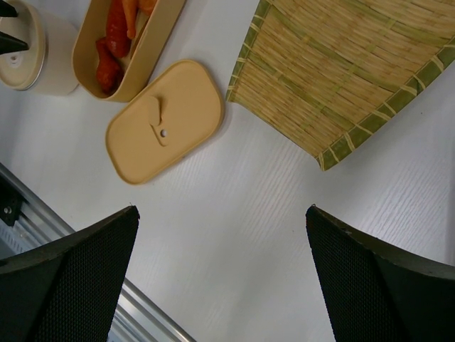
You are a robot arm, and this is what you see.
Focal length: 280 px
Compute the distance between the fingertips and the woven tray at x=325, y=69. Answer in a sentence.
That's about 18.8 cm.

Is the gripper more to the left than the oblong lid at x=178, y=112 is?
No.

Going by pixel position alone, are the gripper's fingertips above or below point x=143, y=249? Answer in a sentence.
In the image, the gripper's fingertips are above point x=143, y=249.

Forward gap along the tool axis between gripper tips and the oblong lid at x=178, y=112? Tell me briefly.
19.8 cm in the pointing direction.

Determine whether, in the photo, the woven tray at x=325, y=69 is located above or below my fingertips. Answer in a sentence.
In the photo, the woven tray at x=325, y=69 is above the fingertips.

